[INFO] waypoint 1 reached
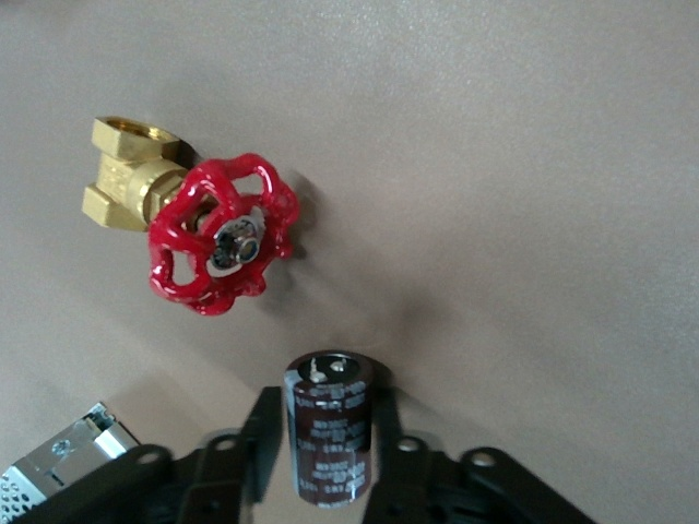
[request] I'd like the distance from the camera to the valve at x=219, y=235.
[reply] ~11.8 cm
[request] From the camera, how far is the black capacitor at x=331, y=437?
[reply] ~13.2 cm
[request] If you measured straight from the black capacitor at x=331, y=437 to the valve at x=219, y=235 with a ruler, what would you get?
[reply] ~7.1 cm
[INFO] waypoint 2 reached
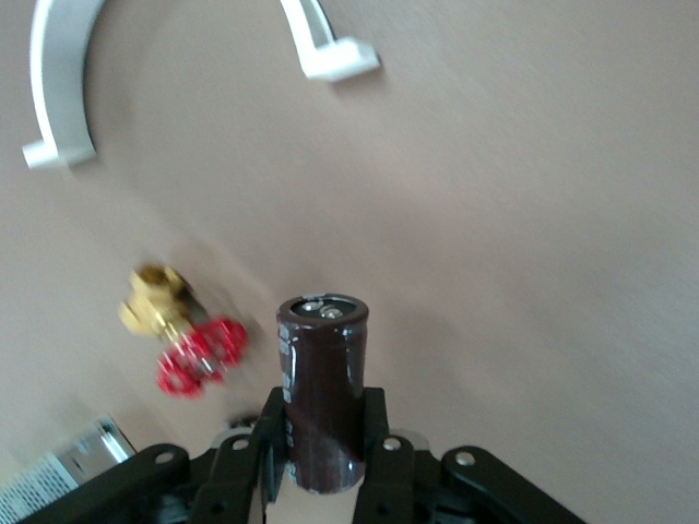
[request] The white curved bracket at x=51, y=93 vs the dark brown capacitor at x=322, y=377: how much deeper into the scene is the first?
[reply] ~9.0 cm
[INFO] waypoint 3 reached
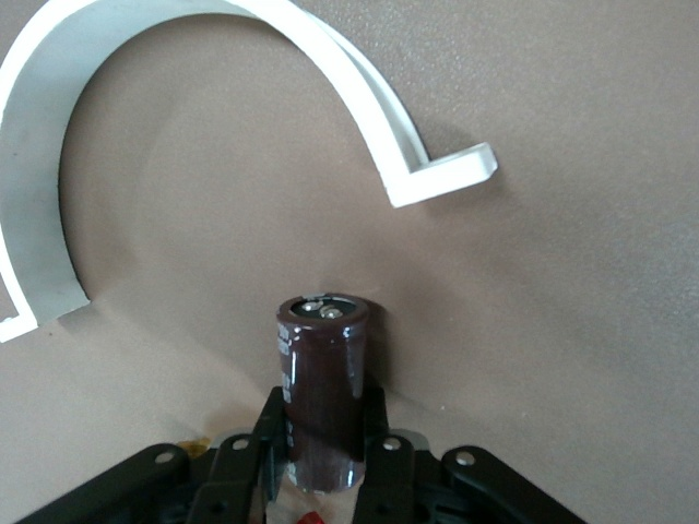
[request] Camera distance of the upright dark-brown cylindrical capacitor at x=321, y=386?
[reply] ~13.0 cm
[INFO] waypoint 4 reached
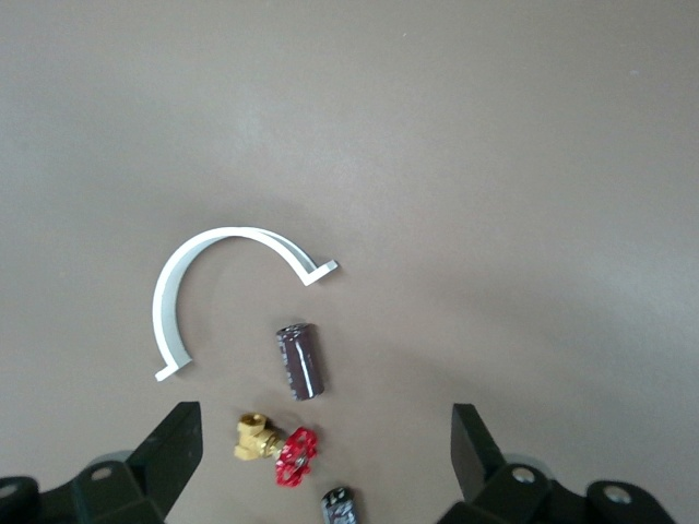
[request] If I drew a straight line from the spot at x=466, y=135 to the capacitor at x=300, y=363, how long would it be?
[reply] ~23.5 cm
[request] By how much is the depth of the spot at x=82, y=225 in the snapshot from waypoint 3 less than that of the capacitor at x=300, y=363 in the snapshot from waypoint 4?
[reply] 19.0 cm
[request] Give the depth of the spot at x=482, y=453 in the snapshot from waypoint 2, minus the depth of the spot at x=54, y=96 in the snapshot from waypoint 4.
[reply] -30.1 cm
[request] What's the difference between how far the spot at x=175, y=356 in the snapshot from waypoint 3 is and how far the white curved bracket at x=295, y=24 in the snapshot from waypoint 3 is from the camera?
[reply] ~7.5 cm
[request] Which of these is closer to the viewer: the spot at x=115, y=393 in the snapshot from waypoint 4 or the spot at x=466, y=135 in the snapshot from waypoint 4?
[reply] the spot at x=466, y=135 in the snapshot from waypoint 4
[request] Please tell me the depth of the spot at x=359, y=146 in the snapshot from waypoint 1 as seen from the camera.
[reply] ~13.7 cm
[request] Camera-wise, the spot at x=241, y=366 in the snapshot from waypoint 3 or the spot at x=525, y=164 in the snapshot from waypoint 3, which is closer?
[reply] the spot at x=525, y=164 in the snapshot from waypoint 3
